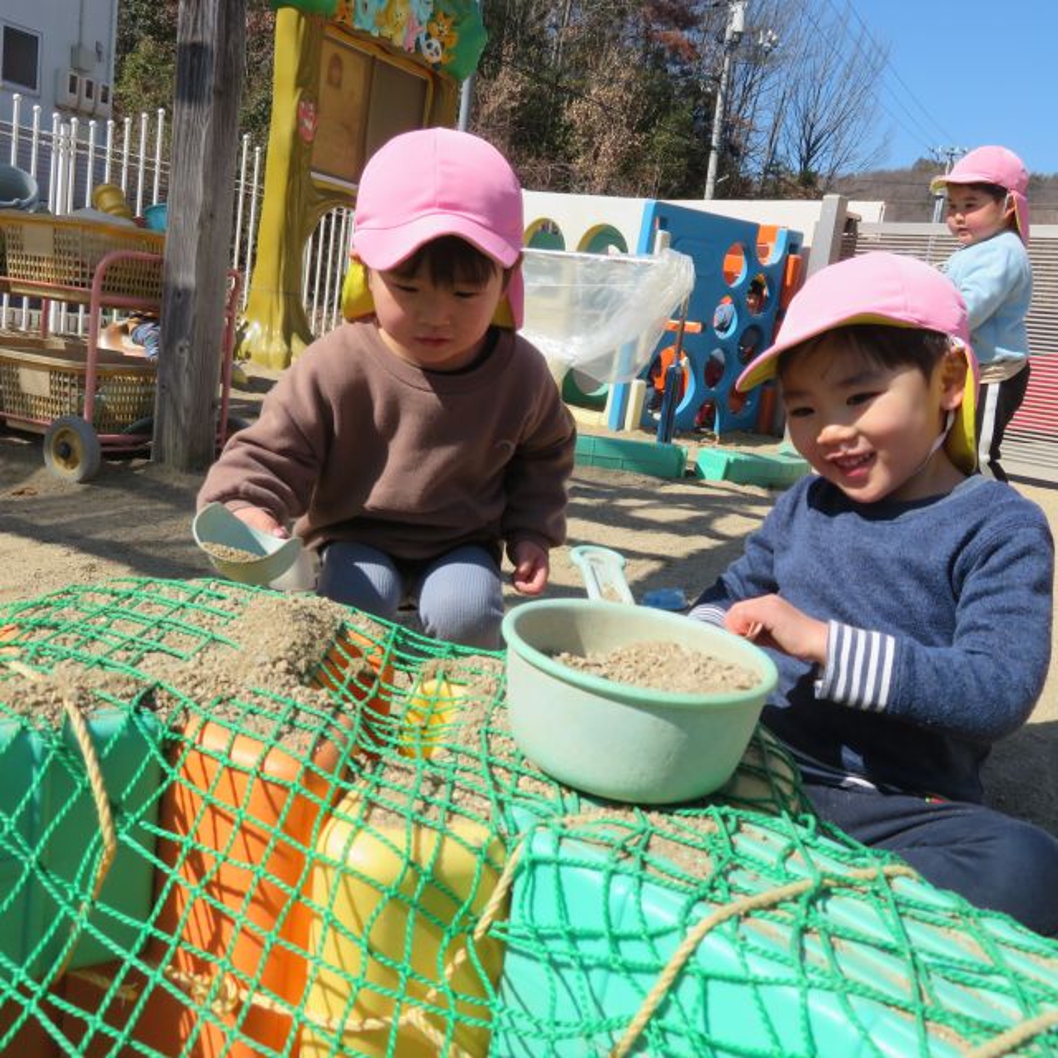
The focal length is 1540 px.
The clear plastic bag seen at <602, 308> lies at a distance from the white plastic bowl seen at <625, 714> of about 3.55 metres.
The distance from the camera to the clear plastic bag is 4.53 metres.
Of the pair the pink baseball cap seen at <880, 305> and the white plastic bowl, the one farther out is the pink baseball cap.
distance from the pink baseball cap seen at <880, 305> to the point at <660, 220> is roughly 3.78 metres
